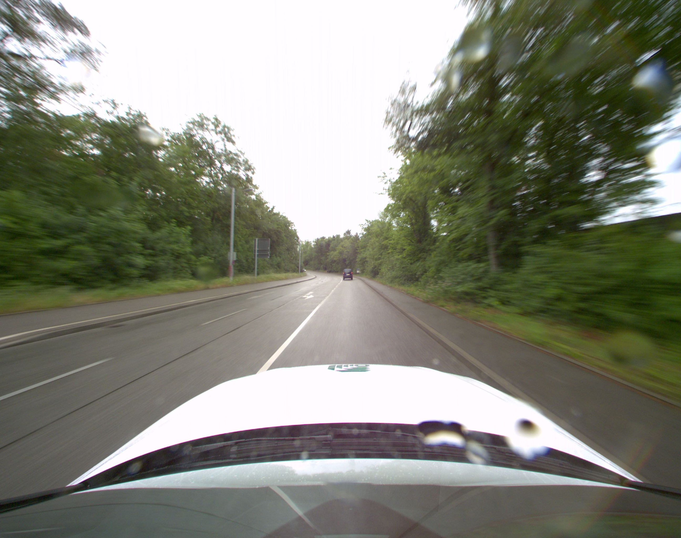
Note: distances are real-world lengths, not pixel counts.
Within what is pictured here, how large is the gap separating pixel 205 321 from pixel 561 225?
1322 cm

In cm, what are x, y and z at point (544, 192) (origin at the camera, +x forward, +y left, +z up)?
(876, -685, 253)

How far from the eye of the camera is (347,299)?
1358 cm

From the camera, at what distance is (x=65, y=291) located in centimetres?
932

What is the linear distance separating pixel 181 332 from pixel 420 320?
20.2 feet

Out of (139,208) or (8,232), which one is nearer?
(8,232)

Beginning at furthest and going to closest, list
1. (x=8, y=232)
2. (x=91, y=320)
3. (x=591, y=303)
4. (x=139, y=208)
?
(x=139, y=208), (x=8, y=232), (x=91, y=320), (x=591, y=303)

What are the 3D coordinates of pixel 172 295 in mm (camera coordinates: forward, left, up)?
(13712, 9316, -1515)

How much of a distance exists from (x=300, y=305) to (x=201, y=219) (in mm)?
16660

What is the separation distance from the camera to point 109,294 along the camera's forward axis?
37.4ft

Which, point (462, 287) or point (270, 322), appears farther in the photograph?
point (462, 287)

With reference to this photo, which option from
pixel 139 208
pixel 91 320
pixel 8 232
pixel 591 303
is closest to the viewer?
pixel 591 303

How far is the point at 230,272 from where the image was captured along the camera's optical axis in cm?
2334

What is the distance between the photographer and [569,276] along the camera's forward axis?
6.00 meters

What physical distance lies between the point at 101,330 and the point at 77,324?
0.85 m

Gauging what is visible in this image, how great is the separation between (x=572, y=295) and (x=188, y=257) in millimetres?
21961

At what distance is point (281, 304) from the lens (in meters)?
11.7

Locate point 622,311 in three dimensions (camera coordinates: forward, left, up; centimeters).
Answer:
(449, -489, -77)

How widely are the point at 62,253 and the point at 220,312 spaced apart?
8671 millimetres

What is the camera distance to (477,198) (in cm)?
890

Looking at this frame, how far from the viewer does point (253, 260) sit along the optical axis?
108 ft

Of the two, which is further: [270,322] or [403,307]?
[403,307]

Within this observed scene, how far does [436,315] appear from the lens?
7.48 m
